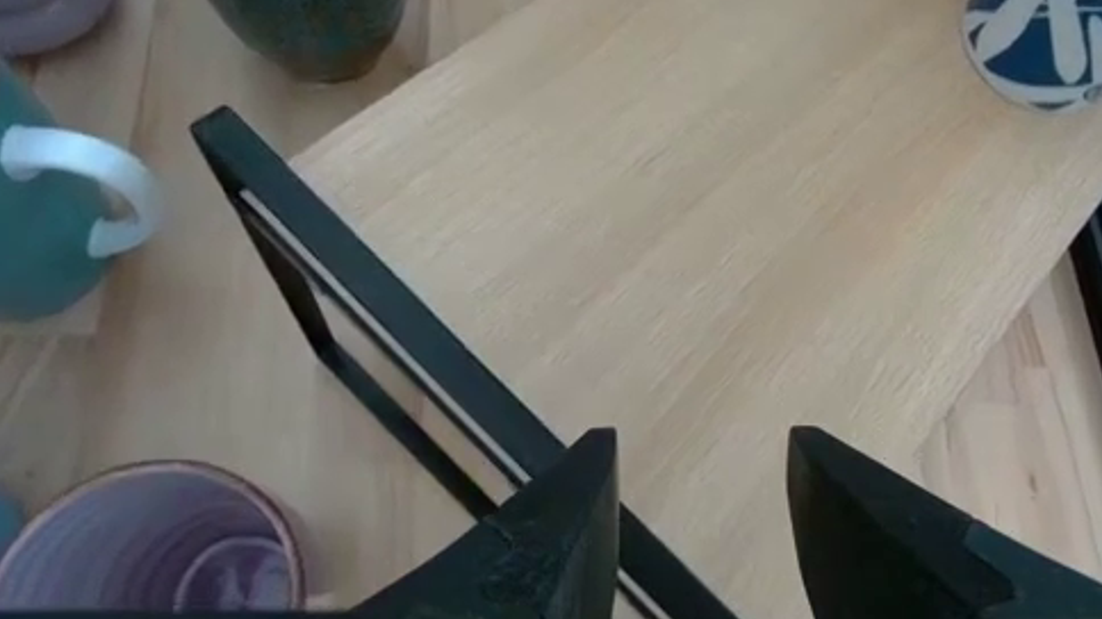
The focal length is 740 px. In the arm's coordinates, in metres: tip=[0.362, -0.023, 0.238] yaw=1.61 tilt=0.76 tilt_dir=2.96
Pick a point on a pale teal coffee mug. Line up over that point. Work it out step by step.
Pale teal coffee mug: at (37, 196)
Going straight down, the gripper lands at: (606, 532)
Offset right in the picture ≈ -0.203 m
Offset up in the picture ≈ 0.120 m
Picture right, in the arm's axes = (cos(yaw), sin(yaw)) = (cos(1.61), sin(1.61)) = (-0.039, 0.999)
Picture up, in the arm's axes = (-sin(yaw), cos(yaw)) = (-0.999, -0.039)
Move = offset right * picture right + offset up * picture up = -0.203 * (-0.039, 0.999) + 0.120 * (-0.999, -0.039) = (-0.112, -0.207) m
Target = tip + move = (0.362, -0.023) + (-0.112, -0.207) = (0.250, -0.230) m
Distance to move = sqrt((-0.112)^2 + (-0.207)^2) = 0.235 m
Already lined up (within 0.02 m)? 0.235 >= 0.02, so no
